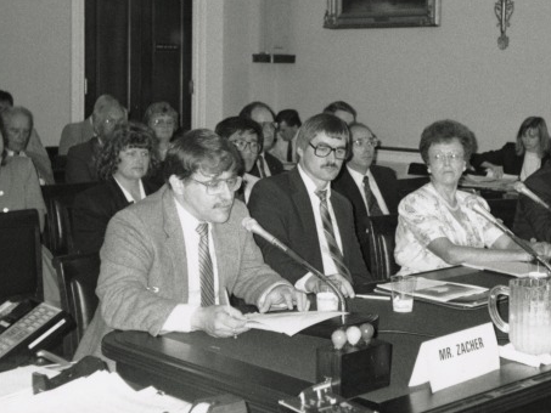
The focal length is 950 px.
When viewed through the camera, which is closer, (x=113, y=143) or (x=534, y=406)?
(x=534, y=406)

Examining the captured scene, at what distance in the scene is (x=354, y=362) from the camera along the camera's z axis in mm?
1839

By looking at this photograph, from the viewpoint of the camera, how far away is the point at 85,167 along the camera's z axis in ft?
17.5

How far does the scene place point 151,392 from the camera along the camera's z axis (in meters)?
1.93

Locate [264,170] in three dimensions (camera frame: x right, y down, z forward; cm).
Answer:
(-6, -21, 546)

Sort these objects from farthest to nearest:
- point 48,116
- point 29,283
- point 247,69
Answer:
point 247,69 → point 48,116 → point 29,283

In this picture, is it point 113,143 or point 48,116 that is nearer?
point 113,143

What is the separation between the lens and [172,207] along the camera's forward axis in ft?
8.59

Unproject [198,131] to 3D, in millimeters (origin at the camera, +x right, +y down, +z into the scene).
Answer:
(-205, -201, 2566)

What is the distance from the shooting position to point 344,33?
335 inches

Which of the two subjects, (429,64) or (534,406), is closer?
(534,406)

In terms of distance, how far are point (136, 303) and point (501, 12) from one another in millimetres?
5711

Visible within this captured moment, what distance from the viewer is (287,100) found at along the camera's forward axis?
29.6ft

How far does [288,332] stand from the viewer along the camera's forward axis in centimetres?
222

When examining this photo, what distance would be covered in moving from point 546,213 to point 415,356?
1957mm

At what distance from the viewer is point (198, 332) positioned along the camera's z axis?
7.44 ft

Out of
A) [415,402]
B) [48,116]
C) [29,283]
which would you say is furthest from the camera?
[48,116]

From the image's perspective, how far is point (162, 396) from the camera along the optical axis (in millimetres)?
1918

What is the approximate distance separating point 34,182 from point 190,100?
14.2 ft

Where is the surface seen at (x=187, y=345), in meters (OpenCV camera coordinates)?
(-0.20, 0.31, 2.17)

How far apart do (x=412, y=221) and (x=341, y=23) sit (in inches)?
211

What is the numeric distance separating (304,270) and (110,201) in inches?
40.9

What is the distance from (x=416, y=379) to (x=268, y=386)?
0.97 ft
